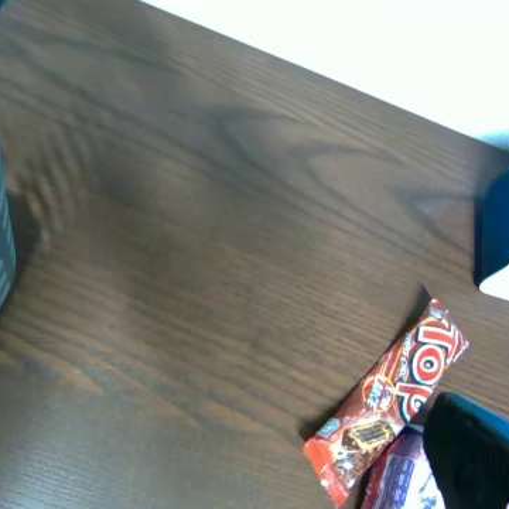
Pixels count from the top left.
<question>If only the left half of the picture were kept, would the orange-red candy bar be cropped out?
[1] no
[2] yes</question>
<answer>2</answer>
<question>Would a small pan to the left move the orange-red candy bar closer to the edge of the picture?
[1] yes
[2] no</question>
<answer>1</answer>
